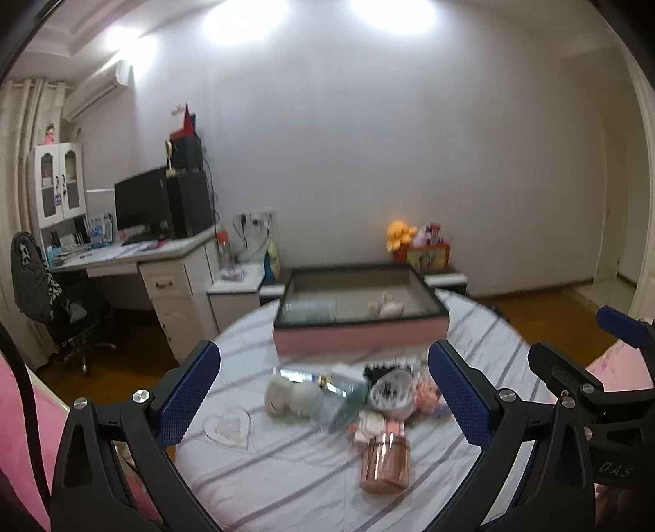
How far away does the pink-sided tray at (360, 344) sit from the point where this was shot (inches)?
14.4 in

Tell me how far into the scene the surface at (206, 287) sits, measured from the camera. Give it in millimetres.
1261 mm

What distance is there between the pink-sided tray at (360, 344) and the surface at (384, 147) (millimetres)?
1325 mm

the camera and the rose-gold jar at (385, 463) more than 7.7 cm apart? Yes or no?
Yes

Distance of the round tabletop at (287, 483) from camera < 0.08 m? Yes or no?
No

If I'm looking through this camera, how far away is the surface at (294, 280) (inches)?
22.1 in

